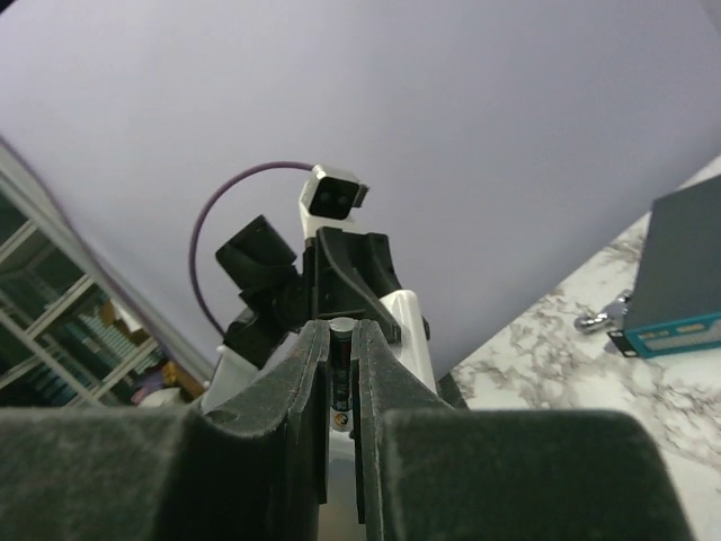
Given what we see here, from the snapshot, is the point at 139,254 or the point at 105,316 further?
the point at 105,316

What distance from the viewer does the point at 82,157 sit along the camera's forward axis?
0.717 meters

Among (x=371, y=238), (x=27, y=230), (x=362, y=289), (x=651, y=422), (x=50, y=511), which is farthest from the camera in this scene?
(x=27, y=230)

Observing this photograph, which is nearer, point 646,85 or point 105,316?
point 646,85

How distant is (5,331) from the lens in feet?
7.606

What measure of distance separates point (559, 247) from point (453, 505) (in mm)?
840

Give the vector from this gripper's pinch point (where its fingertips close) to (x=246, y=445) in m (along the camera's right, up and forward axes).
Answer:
(-0.005, 0.004, -0.109)

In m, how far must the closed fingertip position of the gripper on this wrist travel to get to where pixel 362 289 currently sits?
0.191

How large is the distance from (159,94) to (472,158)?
20.61 inches

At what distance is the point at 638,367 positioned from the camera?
0.496 meters

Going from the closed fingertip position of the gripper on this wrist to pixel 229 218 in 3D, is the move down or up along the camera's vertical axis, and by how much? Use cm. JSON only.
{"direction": "up", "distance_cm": 11.2}

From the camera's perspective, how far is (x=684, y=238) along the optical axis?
1.788 feet

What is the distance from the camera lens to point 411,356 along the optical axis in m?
0.309

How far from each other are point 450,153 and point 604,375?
0.421 meters

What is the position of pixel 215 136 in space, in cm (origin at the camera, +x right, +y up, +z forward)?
(-24.2, 22.2, 72.2)

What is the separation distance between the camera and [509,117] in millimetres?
743

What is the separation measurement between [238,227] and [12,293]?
7.717 feet

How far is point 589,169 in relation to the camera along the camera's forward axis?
0.766 m

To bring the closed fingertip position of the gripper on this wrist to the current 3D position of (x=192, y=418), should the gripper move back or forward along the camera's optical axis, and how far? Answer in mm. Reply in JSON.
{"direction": "back", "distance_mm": 116}

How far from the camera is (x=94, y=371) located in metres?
2.470

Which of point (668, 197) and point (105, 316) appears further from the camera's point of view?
point (105, 316)

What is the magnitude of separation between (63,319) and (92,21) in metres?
2.206

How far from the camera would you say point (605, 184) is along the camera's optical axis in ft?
2.535

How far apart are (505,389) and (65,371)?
2.525m

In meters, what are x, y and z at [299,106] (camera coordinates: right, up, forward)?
(-0.105, 0.270, 0.717)

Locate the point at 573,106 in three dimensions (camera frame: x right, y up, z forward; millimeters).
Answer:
(357, 282, 743)

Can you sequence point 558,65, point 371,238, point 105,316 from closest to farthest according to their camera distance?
point 371,238
point 558,65
point 105,316
